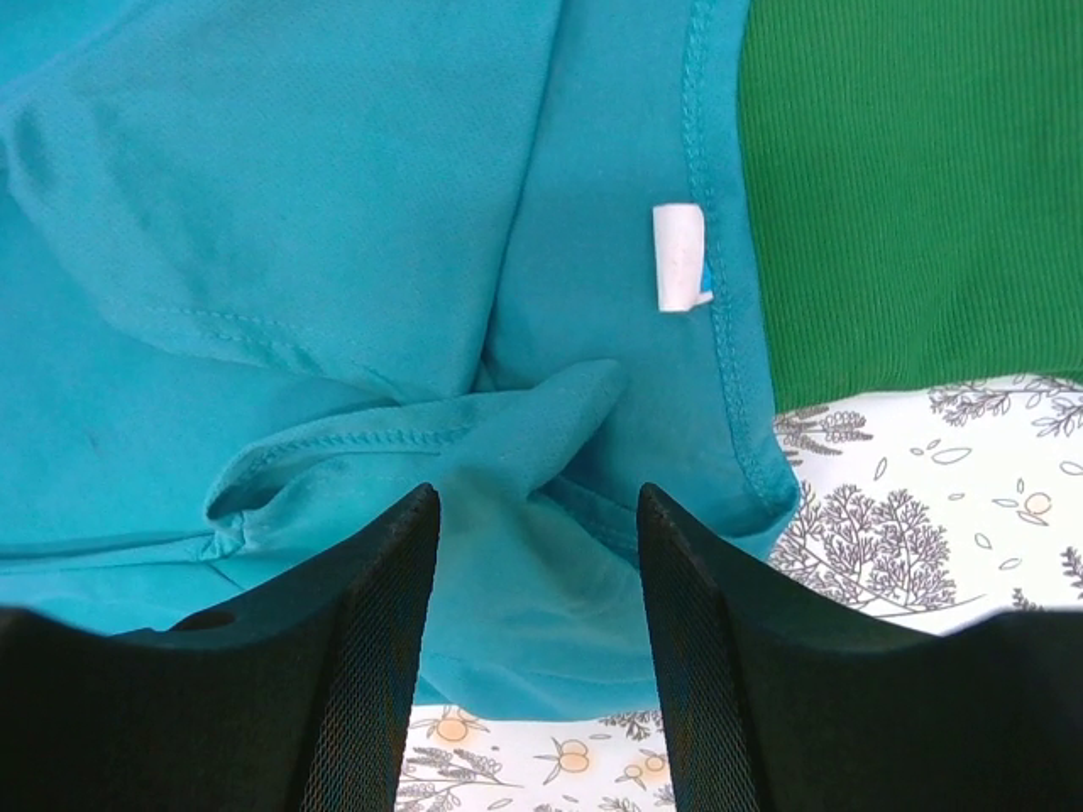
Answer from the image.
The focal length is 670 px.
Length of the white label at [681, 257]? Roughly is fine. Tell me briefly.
27 mm.
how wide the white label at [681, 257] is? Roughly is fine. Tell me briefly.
About 12 mm.
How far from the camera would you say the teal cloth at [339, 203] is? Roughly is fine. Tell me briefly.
About 176 mm from the camera.
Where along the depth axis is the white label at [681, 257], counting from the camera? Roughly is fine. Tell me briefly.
I'd say 165 mm.
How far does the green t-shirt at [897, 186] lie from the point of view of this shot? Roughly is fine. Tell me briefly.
The depth is 168 mm.
